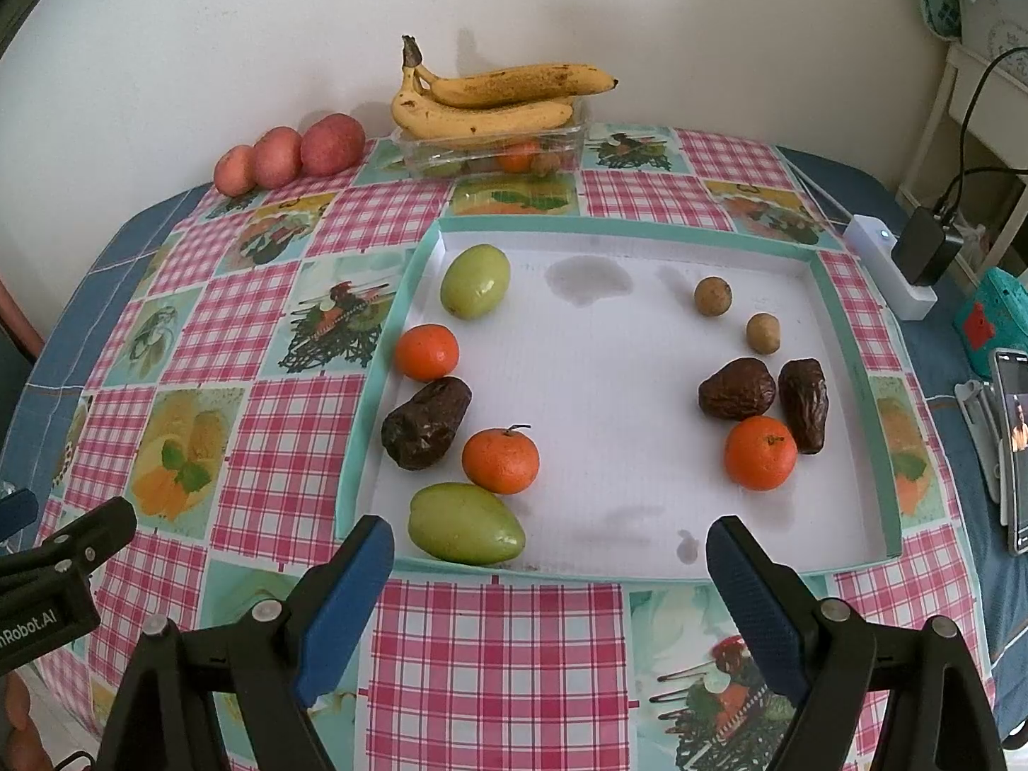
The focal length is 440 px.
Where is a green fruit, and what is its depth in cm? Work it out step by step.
Position in the image: (456, 522)
Opposite edges: (463, 563), (471, 484)
Span in pixels = √((471 − 463)² + (563 − 484)²) = 79 px
True span ≈ 3.6 cm
Distance from the camera = focal length × true span ÷ span in pixels = 440 × 3.6 ÷ 79 = 20.1 cm
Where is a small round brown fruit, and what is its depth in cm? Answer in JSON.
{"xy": [712, 294], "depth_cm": 26.4}
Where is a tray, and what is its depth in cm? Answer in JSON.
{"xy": [625, 499], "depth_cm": 22.1}
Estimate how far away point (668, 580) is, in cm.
19.0
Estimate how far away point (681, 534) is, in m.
0.210
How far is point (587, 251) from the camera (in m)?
0.311
